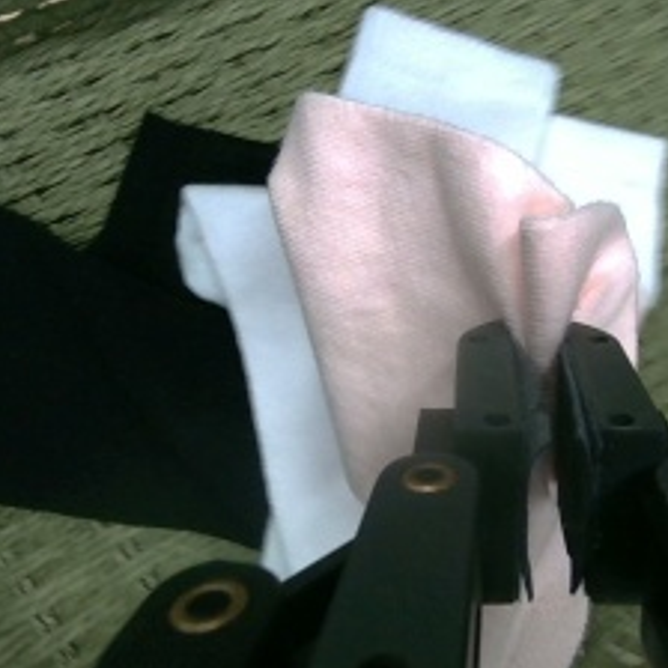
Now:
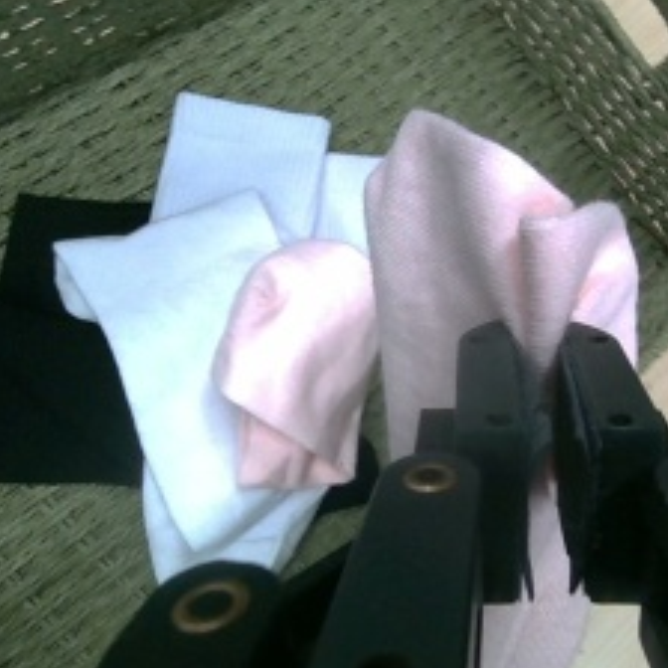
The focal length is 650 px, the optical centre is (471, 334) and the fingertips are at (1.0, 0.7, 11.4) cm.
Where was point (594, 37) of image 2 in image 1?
out of view
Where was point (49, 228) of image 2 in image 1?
[180, 166]
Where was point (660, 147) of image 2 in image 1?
out of view
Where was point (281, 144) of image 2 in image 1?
[494, 93]
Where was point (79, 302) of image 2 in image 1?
[205, 275]
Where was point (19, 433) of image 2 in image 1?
[100, 450]
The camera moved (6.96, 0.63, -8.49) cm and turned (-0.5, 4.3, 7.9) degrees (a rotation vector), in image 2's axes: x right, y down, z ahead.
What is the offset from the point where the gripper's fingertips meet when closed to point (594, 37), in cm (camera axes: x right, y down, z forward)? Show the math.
Same point in image 1: out of view, so can't triangulate
Depth ≈ 32.1 cm
Right of the camera = (x - centre x) * depth / focal length = (594 - 471) * 32.1 / 650 = 6.1 cm
Down from the camera = (y - centre y) * depth / focal length = (37 - 334) * 32.1 / 650 = -14.7 cm
From the fingertips = (right, down, depth) - fingertips = (6.1, -14.7, 32.1) - (1.0, 0.7, 11.4) = (5.1, -15.4, 20.7) cm
Is that point where the fingertips would close? no
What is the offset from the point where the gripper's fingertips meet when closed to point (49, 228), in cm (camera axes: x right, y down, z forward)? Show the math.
Same point in image 1: (180, 166)
Lens distortion: small
Without the rotation = (180, 166) rotated by (0.5, -4.3, -7.9) degrees = (97, 200)
Disparity in x = 97 - 49 = 48 px
Pixels from centre = 97 - 471 = -374 px
Depth = (focal length * move right - pixels from centre * move ahead) / disparity = (650 * 6.96 - (-374) * (-8.49)) / 48 = (4524 - 3175.26) / 48 = 1348.74 / 48 = 28.1 cm
Right of the camera ≈ -18.4 cm
Down from the camera ≈ -4.6 cm
From the fingertips = (right, down, depth) - fingertips = (-18.4, -4.6, 28.1) - (1.0, 0.7, 11.4) = (-19.4, -5.3, 16.7) cm
Is that point where the fingertips would close? no
